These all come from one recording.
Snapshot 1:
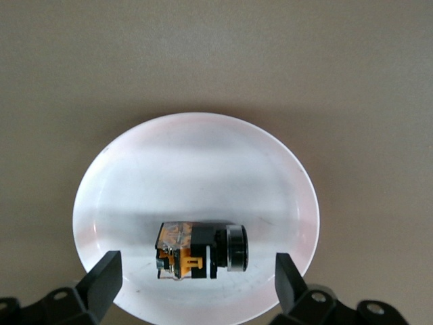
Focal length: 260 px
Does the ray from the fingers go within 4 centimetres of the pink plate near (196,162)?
No
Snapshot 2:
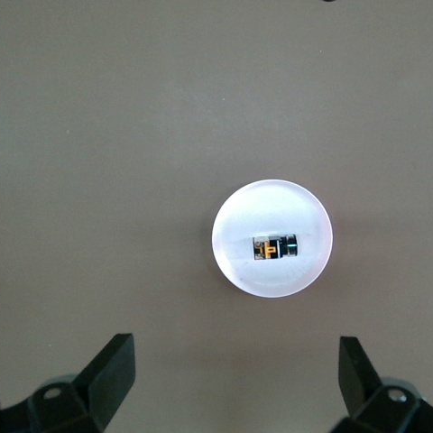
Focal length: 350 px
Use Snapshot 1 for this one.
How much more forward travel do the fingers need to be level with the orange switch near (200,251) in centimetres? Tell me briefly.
2.0 centimetres from the fingertips.
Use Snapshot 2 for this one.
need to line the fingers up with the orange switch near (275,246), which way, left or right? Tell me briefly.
From what I can see, right.
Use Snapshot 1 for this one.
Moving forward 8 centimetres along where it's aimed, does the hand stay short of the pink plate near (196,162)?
No
